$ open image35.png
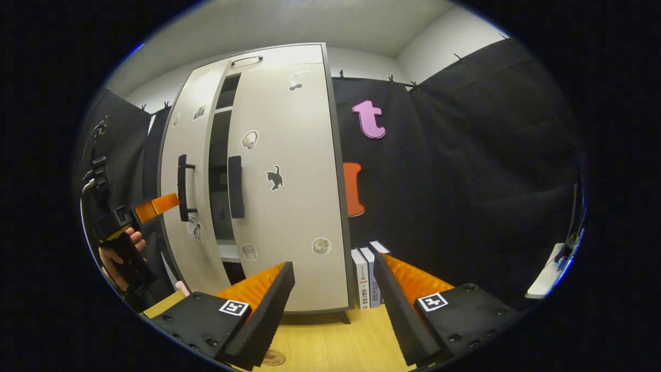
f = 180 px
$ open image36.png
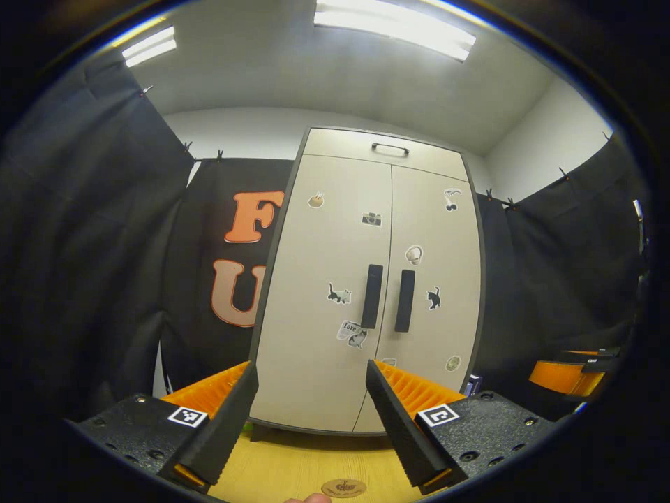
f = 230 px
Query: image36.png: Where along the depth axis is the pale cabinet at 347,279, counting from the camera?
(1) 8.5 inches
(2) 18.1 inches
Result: 2
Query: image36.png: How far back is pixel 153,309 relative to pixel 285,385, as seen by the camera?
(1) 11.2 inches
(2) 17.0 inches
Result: 1
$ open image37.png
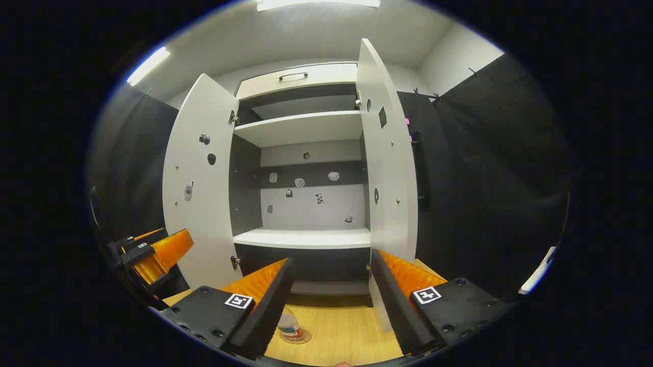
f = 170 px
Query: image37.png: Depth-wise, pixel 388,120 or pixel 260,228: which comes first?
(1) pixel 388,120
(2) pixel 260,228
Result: 1
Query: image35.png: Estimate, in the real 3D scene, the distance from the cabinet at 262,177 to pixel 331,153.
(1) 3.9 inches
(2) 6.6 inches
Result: 2
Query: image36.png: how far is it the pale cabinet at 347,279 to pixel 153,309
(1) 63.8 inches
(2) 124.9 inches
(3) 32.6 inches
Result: 3
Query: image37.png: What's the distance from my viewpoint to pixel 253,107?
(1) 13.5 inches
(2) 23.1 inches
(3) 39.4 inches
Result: 2
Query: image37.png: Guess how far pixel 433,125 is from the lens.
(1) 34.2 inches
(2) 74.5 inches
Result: 1
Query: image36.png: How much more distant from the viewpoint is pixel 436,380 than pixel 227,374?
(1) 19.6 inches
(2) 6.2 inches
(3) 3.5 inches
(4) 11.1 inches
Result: 4
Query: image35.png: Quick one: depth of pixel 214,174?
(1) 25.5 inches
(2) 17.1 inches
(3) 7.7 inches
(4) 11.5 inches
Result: 1
